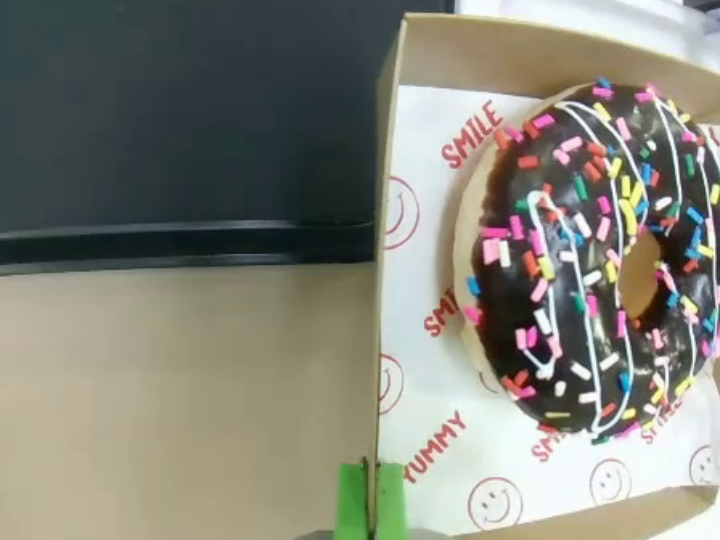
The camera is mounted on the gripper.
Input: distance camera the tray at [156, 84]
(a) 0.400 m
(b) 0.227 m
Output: (b) 0.227 m
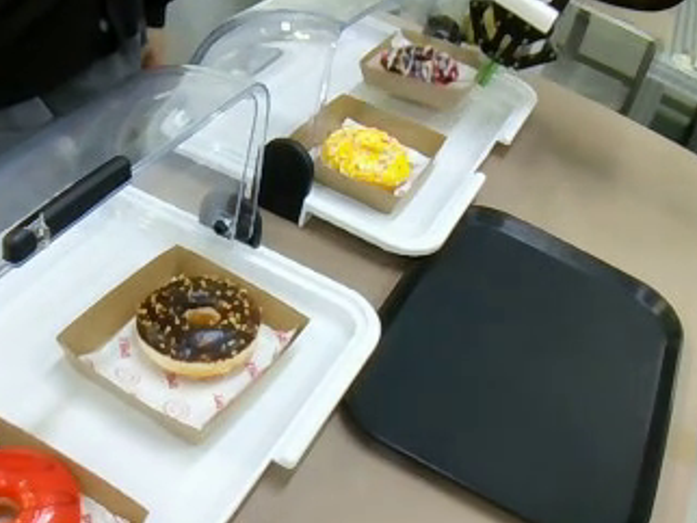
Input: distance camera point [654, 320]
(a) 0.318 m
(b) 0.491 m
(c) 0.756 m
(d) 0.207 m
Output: (c) 0.756 m
